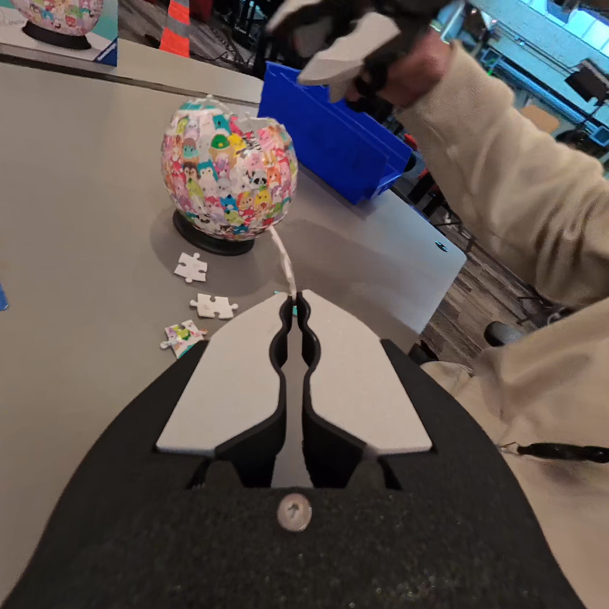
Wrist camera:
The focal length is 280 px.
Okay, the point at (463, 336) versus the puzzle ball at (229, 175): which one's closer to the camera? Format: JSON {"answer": "puzzle ball at (229, 175)"}
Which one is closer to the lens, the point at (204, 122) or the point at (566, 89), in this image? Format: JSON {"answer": "point at (204, 122)"}
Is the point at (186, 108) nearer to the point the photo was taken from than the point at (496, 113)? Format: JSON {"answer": true}
